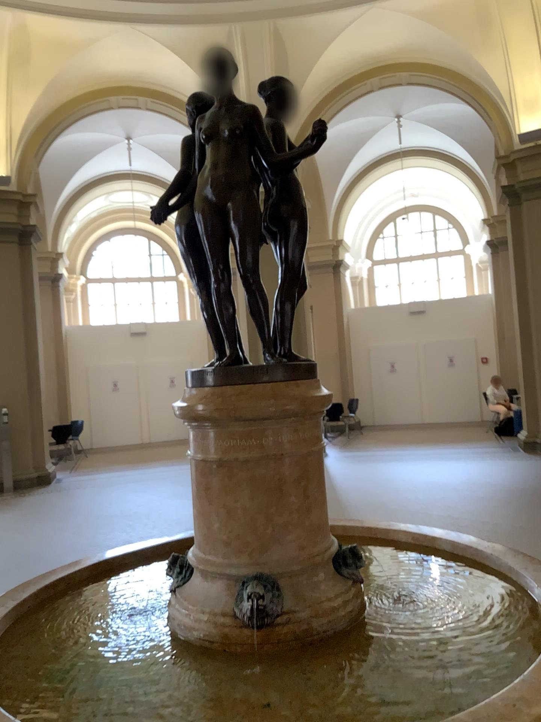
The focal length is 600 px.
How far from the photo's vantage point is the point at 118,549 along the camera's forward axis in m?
2.65

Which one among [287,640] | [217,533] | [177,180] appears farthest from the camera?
[177,180]

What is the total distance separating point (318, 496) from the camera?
191cm

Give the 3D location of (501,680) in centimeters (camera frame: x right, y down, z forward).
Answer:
(55, 77, 145)

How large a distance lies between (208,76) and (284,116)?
0.31 metres

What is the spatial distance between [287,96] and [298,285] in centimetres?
65

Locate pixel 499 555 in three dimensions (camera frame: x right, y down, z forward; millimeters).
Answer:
(831, 719, 2209)

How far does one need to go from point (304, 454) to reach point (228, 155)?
3.10 feet

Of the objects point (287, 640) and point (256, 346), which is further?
point (256, 346)

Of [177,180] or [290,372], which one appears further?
[177,180]

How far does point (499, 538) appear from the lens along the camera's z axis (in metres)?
3.63

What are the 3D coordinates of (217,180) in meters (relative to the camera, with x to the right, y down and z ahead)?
(-0.17, -0.54, 1.84)

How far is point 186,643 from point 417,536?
1169 mm

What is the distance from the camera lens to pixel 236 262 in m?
1.85

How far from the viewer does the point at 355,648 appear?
6.01ft

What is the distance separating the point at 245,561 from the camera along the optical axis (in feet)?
5.89

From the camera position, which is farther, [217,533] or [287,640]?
[217,533]

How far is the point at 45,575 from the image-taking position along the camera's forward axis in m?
2.33

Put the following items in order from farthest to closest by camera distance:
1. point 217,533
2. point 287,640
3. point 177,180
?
point 177,180, point 217,533, point 287,640

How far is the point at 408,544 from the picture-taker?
8.39ft

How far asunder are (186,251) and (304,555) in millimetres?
1096

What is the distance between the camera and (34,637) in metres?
2.09

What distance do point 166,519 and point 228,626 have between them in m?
3.22
